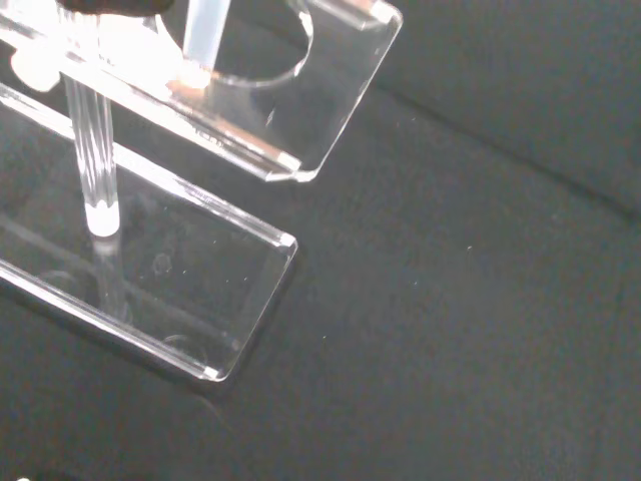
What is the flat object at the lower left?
A clear plastic base plate
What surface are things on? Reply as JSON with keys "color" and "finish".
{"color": "dark grey", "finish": "mostly plain and matte"}
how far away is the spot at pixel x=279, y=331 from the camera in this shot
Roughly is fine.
34cm.
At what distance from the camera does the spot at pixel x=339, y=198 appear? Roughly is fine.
39cm.
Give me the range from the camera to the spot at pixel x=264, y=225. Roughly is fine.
36cm.
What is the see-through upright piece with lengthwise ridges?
It looks like a clear plastic rod or tube standing on a transparent plate.
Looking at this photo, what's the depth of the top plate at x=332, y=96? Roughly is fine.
18cm.
